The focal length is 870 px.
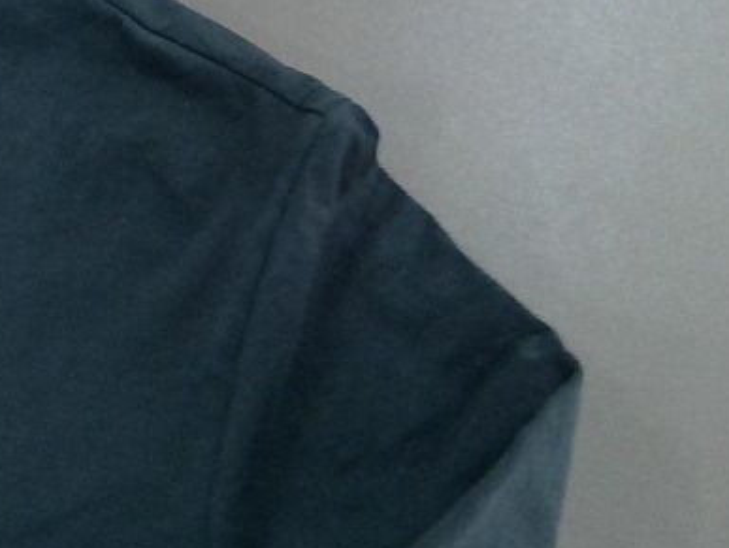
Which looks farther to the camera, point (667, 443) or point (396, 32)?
point (396, 32)

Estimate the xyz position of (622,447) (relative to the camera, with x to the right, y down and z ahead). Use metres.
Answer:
(0.072, 0.049, 0.256)

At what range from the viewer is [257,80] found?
0.273 meters

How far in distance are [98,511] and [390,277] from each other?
10.8 centimetres

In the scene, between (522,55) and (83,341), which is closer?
(83,341)

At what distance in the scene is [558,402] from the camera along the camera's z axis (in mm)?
256

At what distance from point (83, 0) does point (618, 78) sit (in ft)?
0.567

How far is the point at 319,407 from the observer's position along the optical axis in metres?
0.255

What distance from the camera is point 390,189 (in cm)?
27.0

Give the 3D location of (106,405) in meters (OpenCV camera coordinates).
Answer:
(-0.076, 0.039, 0.252)

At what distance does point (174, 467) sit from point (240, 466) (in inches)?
0.75

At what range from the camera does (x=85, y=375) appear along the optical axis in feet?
0.833

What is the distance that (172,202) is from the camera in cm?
26.7

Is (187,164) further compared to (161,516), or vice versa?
(187,164)

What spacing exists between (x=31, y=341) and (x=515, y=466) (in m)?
0.146

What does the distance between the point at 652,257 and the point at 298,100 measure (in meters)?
0.117

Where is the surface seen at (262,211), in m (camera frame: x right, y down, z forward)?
(-0.031, -0.019, 0.266)

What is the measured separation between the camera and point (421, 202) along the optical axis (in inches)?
10.63

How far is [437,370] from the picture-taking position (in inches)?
10.17

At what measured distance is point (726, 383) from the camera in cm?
26.0

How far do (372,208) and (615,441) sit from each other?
97 millimetres
